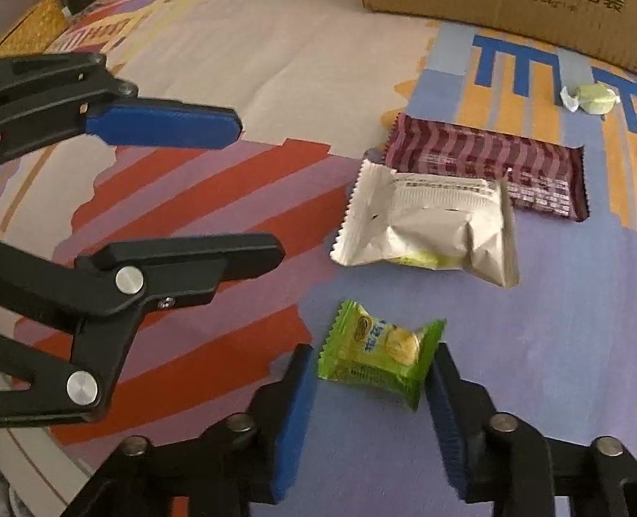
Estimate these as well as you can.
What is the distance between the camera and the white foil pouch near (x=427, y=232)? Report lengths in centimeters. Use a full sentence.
The white foil pouch near (x=427, y=232) is at a depth of 11.8 cm.
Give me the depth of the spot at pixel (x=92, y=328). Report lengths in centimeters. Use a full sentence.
Measured from the camera, the spot at pixel (x=92, y=328) is 7.2 cm away.
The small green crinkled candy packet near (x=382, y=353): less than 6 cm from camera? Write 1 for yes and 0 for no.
0
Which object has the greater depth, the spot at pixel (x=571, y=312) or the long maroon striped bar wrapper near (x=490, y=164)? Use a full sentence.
Of the spot at pixel (x=571, y=312) and the long maroon striped bar wrapper near (x=490, y=164), the more remote from the camera is the long maroon striped bar wrapper near (x=490, y=164).
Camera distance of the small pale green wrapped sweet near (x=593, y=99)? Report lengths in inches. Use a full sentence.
From the viewpoint of this photo, the small pale green wrapped sweet near (x=593, y=99) is 5.8 in away.
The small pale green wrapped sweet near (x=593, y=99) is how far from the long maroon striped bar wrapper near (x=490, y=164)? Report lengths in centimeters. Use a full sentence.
The long maroon striped bar wrapper near (x=490, y=164) and the small pale green wrapped sweet near (x=593, y=99) are 9.2 cm apart.
